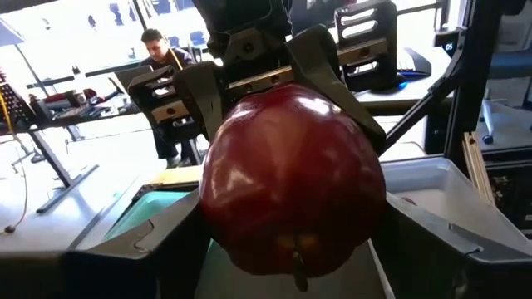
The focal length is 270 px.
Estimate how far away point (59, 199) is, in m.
2.476
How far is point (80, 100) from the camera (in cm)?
202.9
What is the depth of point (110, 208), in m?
2.200
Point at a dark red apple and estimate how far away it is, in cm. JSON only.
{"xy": [293, 190], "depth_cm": 7.5}
